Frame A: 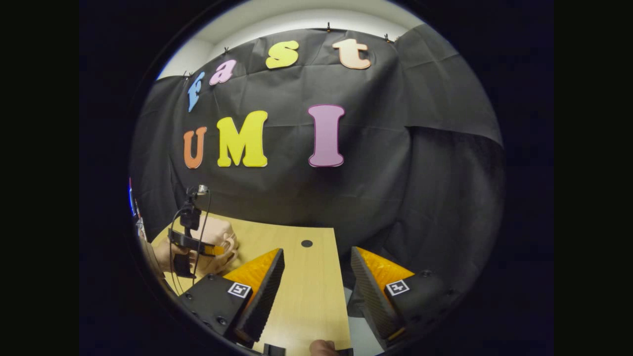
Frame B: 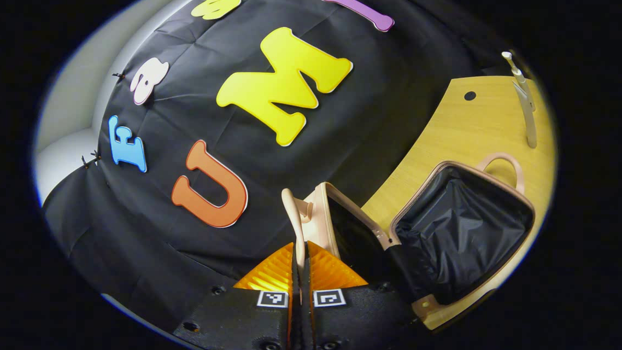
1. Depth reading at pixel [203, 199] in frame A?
The camera is 903 millimeters from pixel [203, 199] in frame A.
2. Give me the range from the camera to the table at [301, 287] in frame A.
Depth: 490 millimeters.
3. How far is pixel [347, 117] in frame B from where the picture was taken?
It's about 419 millimeters away.
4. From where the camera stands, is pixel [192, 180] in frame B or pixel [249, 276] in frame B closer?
Pixel [249, 276] in frame B, I think.
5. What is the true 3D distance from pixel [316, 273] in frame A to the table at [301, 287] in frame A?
Just about 93 millimeters.
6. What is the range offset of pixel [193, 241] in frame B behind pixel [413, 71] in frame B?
Looks like 128 millimeters.
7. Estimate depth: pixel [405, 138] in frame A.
Close to 718 millimeters.
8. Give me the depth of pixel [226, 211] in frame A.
It's 911 millimeters away.
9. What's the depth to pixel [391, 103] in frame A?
Approximately 660 millimeters.
